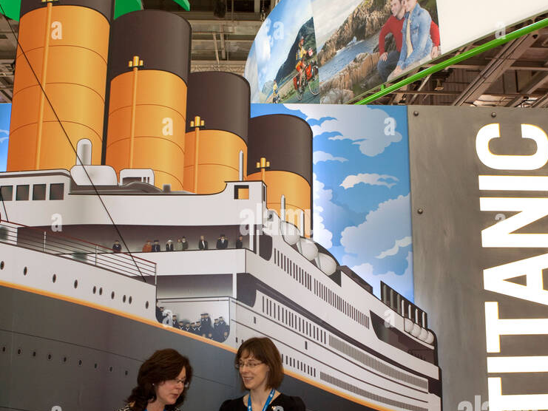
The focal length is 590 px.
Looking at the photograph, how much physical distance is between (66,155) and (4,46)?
5.79 meters

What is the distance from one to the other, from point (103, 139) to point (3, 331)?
58.2 inches

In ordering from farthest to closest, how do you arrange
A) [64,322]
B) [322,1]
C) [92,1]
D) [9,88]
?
[9,88], [322,1], [92,1], [64,322]

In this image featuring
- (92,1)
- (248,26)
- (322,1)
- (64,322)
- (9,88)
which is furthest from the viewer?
(9,88)

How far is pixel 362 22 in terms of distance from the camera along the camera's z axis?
180 inches

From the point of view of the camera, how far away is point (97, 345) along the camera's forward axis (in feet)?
11.4

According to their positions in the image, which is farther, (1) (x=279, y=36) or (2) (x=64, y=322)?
(1) (x=279, y=36)

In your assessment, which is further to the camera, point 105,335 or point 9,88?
point 9,88

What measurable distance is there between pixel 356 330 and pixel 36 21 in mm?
3001

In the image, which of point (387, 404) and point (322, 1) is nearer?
point (387, 404)

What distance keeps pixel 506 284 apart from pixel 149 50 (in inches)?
118

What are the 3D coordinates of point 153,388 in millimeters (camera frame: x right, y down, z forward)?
(-580, 881, 2756)

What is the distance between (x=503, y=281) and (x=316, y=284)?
1335 mm

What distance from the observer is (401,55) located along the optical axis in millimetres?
4213

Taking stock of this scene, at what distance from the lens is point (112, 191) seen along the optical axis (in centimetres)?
376

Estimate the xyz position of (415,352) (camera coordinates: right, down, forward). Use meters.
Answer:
(0.95, 0.99, 3.84)

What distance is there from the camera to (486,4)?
3.84m

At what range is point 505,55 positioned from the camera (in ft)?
26.7

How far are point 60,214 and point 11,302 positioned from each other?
0.60 meters

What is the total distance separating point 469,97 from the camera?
9.26m

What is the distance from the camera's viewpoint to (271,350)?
305 cm

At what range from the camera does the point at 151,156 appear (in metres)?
4.01

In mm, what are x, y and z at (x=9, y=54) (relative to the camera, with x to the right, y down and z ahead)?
(-3936, -2228, 8988)
